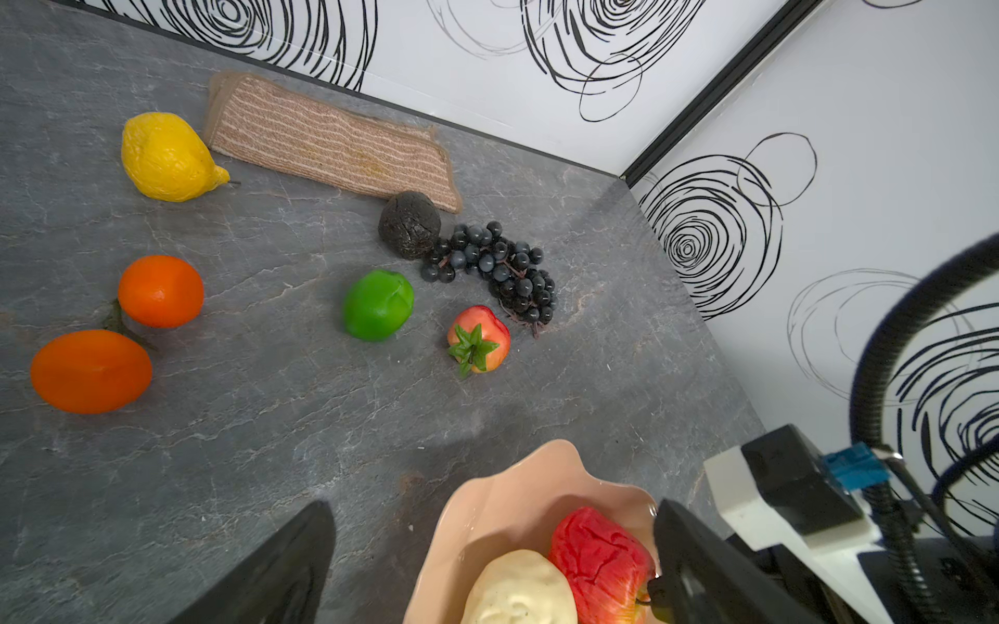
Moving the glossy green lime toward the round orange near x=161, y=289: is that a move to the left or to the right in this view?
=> left
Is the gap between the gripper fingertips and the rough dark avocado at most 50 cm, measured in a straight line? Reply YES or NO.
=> YES
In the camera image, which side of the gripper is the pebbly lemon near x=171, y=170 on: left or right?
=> left
